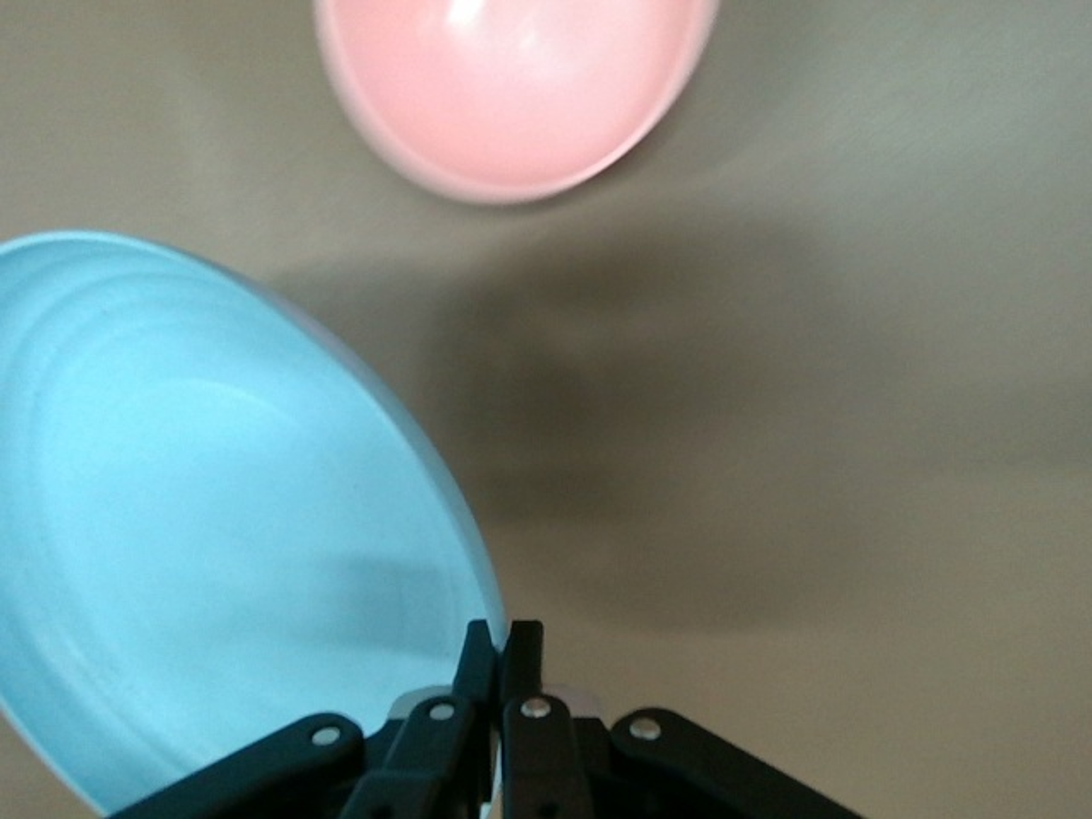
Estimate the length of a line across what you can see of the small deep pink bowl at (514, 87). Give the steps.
Actual span: about 12.2 cm
Edge pixels: (342, 102), (673, 102)
Span in pixels = 673 - 342 = 331 px
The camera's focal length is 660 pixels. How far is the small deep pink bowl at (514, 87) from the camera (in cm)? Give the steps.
Distance = focal length * actual span / span in pixels = 660 * 12.2 / 331 = 24.3 cm
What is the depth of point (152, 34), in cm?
30.9
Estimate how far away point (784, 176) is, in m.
0.257
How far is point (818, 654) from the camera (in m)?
0.313
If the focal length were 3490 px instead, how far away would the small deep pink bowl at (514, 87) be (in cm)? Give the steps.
Distance = focal length * actual span / span in pixels = 3490 * 12.2 / 331 = 128.6 cm
